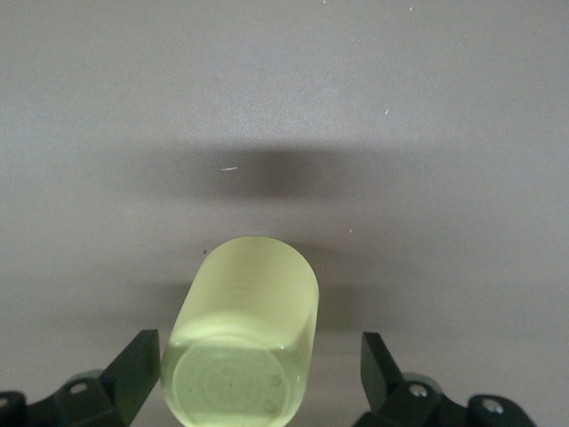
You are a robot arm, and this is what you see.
camera to the yellow cup @ (x=244, y=347) distance pls
Measure in centimeters. Roughly is fine.
Answer: 12 cm
Find the distance between the surface at (x=139, y=284) and the camera. Measure in centimeters. Roughly is fine.
Answer: 21 cm
Range to the surface at (x=320, y=384) (centimeters)? Roughly is fine.
Answer: 22 cm
How far is the yellow cup @ (x=244, y=347) away from the surface at (x=76, y=219) (centimeters)? Roughly is fine.
Answer: 14 cm
Can you tell how far the surface at (x=63, y=232) is from the camera (centimeters)? Roughly is fine.
Answer: 21 cm
camera to the surface at (x=36, y=134) distance pls
Measure in centimeters. Roughly is fine.
Answer: 20 cm
